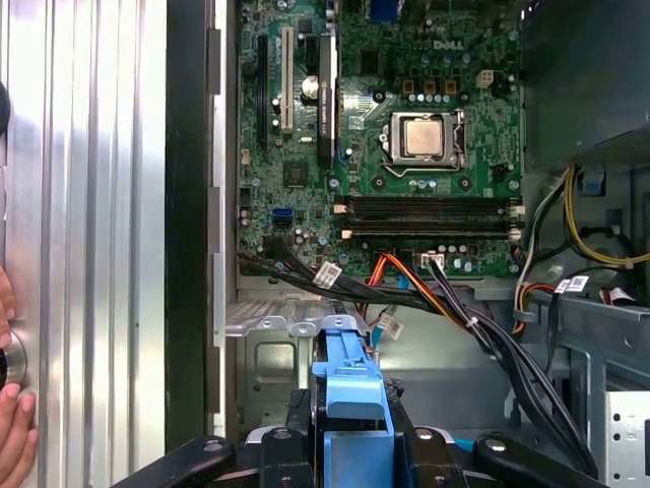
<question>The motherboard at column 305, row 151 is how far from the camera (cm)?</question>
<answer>34.3 centimetres.</answer>
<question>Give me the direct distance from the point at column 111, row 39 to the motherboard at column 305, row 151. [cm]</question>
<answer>20.5 centimetres.</answer>
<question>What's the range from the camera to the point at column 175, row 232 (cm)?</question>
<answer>18.4 centimetres.</answer>
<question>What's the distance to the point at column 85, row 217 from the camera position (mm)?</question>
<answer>355 millimetres.</answer>
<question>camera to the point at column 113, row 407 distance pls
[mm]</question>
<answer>356 millimetres.</answer>
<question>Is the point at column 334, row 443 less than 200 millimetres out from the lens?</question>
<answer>Yes.</answer>
